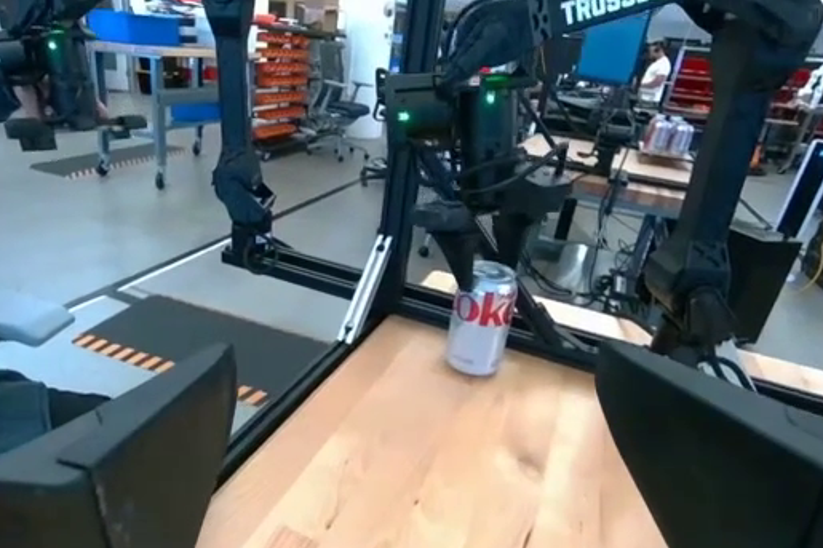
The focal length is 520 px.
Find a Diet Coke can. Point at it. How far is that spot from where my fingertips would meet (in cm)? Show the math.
Where the fingertips would meet: pixel (412, 369), depth ≈ 10.9 cm
Diet Coke can: pixel (483, 307), depth ≈ 55.6 cm
Ahead = object depth - fingertip depth = 55.6 - 10.9 = 44.7 cm
Right of the fingertips ≈ 11.9 cm
Down from the fingertips ≈ 1.0 cm
Distance = sqrt(ahead^2 + right^2 + down^2) = sqrt(44.7^2 + 11.9^2 + 1.0^2) = 46.3 cm
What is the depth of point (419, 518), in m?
0.404
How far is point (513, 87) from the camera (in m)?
0.491
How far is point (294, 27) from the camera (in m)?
4.944
